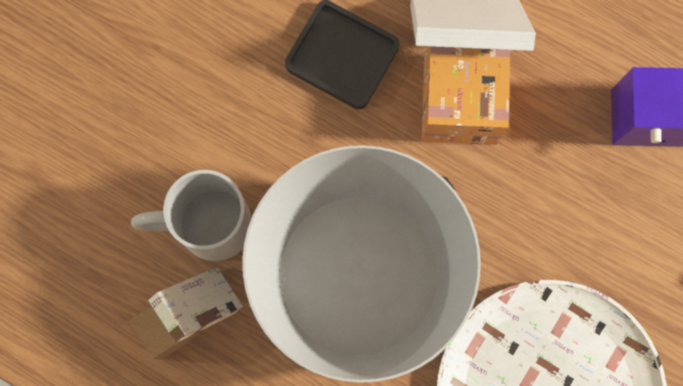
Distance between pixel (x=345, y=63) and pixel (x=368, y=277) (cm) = 21.8
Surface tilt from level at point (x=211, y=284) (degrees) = 54
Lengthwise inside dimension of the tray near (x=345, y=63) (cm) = 8.3
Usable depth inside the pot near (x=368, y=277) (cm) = 12.2
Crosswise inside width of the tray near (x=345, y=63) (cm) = 7.2
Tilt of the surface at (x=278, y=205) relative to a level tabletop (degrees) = 79
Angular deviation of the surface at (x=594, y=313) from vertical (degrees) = 68
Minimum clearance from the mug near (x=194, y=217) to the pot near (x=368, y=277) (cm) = 1.5
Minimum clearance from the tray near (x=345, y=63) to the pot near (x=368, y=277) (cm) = 8.4
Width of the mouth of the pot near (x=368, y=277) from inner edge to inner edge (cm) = 20.0
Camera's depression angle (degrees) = 80
